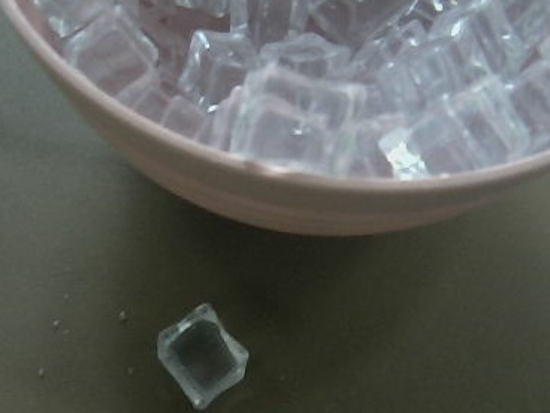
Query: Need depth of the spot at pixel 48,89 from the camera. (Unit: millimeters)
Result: The camera is 269 mm from the spot at pixel 48,89.
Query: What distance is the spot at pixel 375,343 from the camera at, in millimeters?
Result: The camera is 231 mm from the spot at pixel 375,343.
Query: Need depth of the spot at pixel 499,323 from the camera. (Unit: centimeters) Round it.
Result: Looks like 24 cm.
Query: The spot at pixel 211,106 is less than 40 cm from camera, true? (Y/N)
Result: Y.
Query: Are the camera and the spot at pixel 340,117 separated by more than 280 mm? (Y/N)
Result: N.
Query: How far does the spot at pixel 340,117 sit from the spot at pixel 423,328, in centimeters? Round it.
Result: Just about 8 cm.
